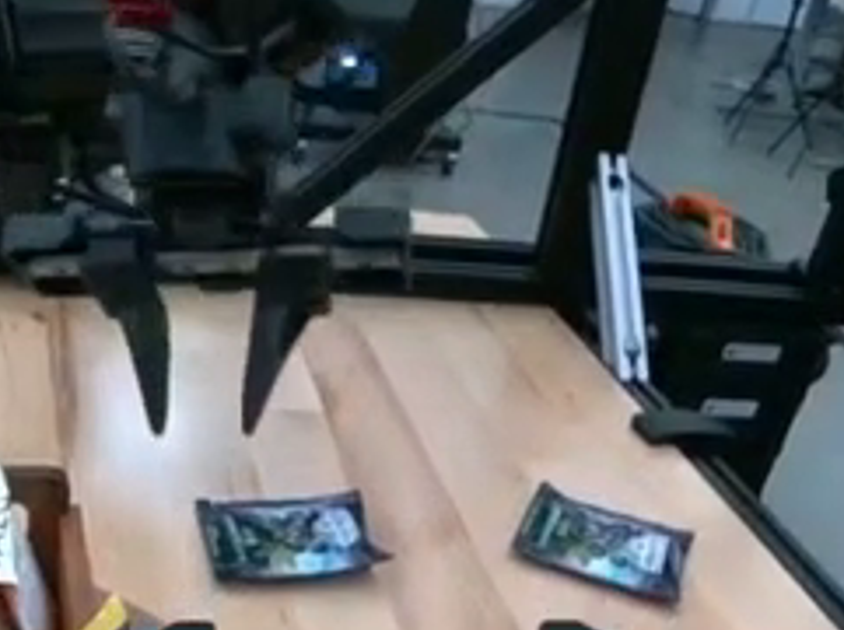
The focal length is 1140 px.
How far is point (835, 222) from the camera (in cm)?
81.7
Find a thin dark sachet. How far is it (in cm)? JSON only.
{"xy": [281, 540], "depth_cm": 48.4}
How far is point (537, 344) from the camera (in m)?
0.715
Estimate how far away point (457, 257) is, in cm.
79.0
